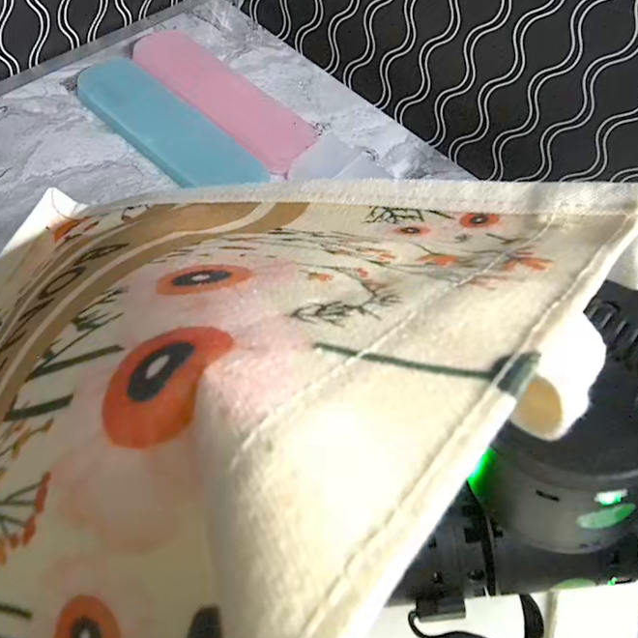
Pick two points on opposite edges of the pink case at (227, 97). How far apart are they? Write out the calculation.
Physical size ≈ 21.2 cm
Opposite edges: (150, 34), (298, 155)
Size in the image = √((298 − 150)² + (155 − 34)²) = 191 px
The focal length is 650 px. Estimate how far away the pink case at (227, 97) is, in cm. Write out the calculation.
Distance from the camera = focal length × physical size / size in the image = 650 × 21.2 / 191 = 72.1 cm
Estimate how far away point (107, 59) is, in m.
0.690
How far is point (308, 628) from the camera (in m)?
0.077
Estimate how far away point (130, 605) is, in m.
0.119
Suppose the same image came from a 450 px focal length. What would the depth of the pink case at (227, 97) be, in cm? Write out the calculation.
Distance from the camera = focal length × physical size / size in the image = 450 × 21.2 / 191 = 49.9 cm
